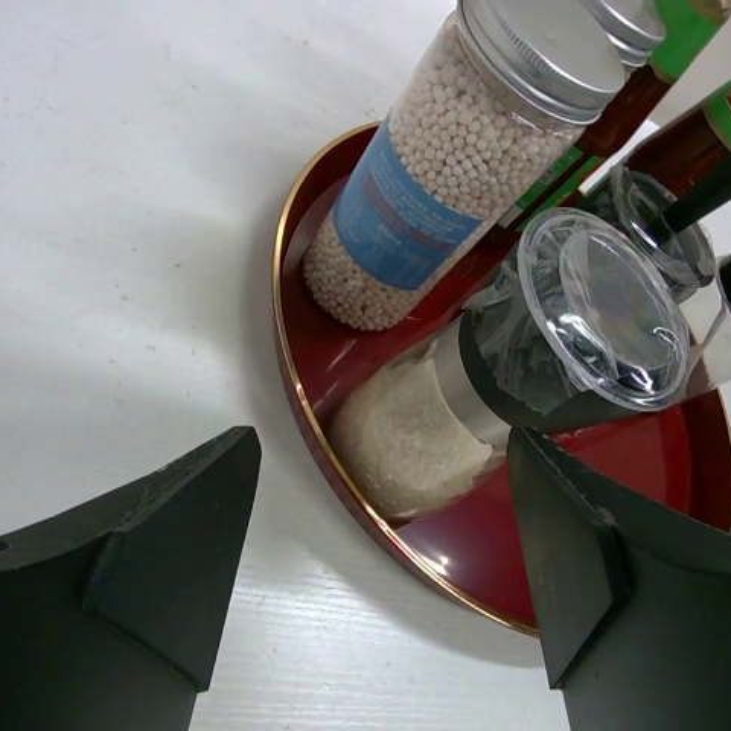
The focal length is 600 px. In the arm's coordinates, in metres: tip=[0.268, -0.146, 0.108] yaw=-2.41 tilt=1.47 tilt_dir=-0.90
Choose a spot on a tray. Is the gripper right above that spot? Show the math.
Tray: pixel (670, 456)
Going straight down, the gripper lands at: (252, 540)
Gap right in the image: about 0.254 m
Gap up in the image: about 0.089 m
Image right, in the arm's axes = (cos(yaw), sin(yaw)) = (cos(-2.41), sin(-2.41)) = (-0.744, -0.668)
Image up, in the arm's axes = (-sin(yaw), cos(yaw)) = (0.668, -0.744)
Move = gap right * image right + gap up * image up = 0.254 * (-0.744, -0.668) + 0.089 * (0.668, -0.744) = (-0.130, -0.236) m
Goal = tip + move = (0.268, -0.146) + (-0.130, -0.236) = (0.138, -0.382) m
Length of the move = sqrt((-0.130)^2 + (-0.236)^2) = 0.269 m
Lined up (within 0.02 m)? 0.269 >= 0.02, so no
